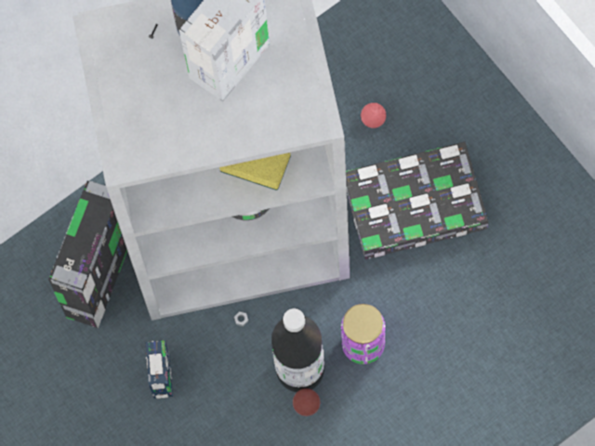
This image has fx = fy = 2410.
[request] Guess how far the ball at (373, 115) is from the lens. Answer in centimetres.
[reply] 388 centimeters
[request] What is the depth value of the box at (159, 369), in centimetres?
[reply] 371 centimeters
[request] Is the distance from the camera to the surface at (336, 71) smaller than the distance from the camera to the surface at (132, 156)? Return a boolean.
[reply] false
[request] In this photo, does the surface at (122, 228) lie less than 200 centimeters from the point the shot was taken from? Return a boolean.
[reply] false
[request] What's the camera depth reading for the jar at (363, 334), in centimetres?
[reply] 367 centimeters
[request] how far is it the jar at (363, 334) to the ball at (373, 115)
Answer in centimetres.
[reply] 40 centimeters
